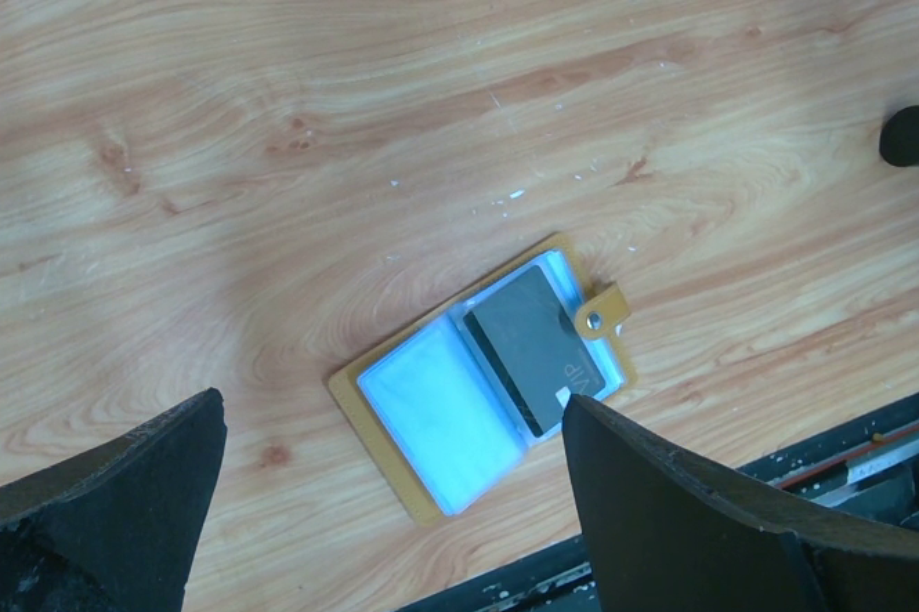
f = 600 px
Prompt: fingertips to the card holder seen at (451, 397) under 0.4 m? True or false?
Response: true

